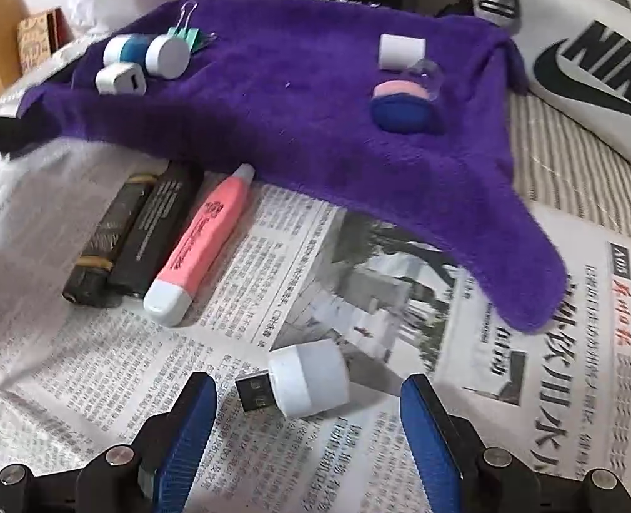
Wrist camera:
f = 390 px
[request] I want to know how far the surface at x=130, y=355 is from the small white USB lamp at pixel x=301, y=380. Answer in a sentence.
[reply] The 3D distance between the surface at x=130, y=355 and the small white USB lamp at pixel x=301, y=380 comes to 7.3 centimetres.
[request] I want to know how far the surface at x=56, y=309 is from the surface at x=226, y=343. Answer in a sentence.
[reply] The 3D distance between the surface at x=56, y=309 and the surface at x=226, y=343 comes to 8.6 centimetres.
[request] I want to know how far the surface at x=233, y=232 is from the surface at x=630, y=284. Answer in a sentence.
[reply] The 3D distance between the surface at x=233, y=232 and the surface at x=630, y=284 comes to 19.7 centimetres.
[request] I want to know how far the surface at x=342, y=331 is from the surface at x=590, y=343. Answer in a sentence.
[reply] The 3D distance between the surface at x=342, y=331 and the surface at x=590, y=343 comes to 10.9 centimetres.
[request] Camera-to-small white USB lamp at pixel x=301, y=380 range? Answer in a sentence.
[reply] Measured from the camera, the small white USB lamp at pixel x=301, y=380 is 10.9 centimetres away.
